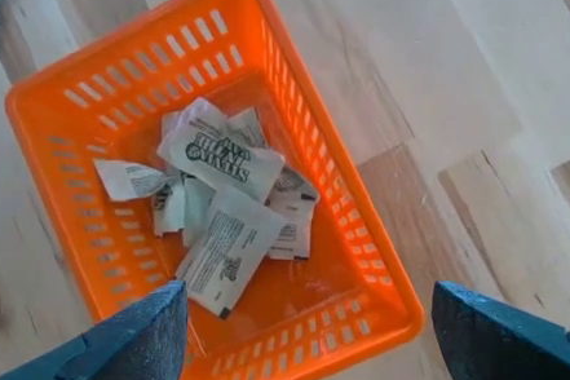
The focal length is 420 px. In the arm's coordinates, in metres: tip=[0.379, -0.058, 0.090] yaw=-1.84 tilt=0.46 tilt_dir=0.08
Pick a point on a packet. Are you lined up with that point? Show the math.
Packet: pixel (220, 264)
Where the gripper would land: (332, 278)
Gap right in the image ~ -0.052 m
Gap up in the image ~ 0.007 m
Image right, in the arm's axes = (cos(yaw), sin(yaw)) = (cos(-1.84), sin(-1.84)) = (-0.266, -0.964)
Image up, in the arm's axes = (-sin(yaw), cos(yaw)) = (0.964, -0.266)
Move = gap right * image right + gap up * image up = -0.052 * (-0.266, -0.964) + 0.007 * (0.964, -0.266) = (0.021, 0.048) m
Target = tip + move = (0.379, -0.058) + (0.021, 0.048) = (0.400, -0.010) m
Length of the move = sqrt(0.021**2 + 0.048**2) = 0.052 m
Lined up (within 0.02 m)? 0.052 >= 0.02, so no
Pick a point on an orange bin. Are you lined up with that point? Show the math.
Orange bin: pixel (328, 309)
Where the gripper would land: (332, 278)
Gap right in the image ~ -0.001 m
Gap up in the image ~ -0.015 m
Image right, in the arm's axes = (cos(yaw), sin(yaw)) = (cos(-1.84), sin(-1.84)) = (-0.266, -0.964)
Image up, in the arm's axes = (-sin(yaw), cos(yaw)) = (0.964, -0.266)
Move = gap right * image right + gap up * image up = -0.001 * (-0.266, -0.964) + (-0.015) * (0.964, -0.266) = (-0.014, 0.005) m
Target = tip + move = (0.379, -0.058) + (-0.014, 0.005) = (0.365, -0.053) m
Length of the move = sqrt((-0.014)**2 + 0.005**2) = 0.015 m
Lined up (within 0.02 m)? 0.015 < 0.02, so yes
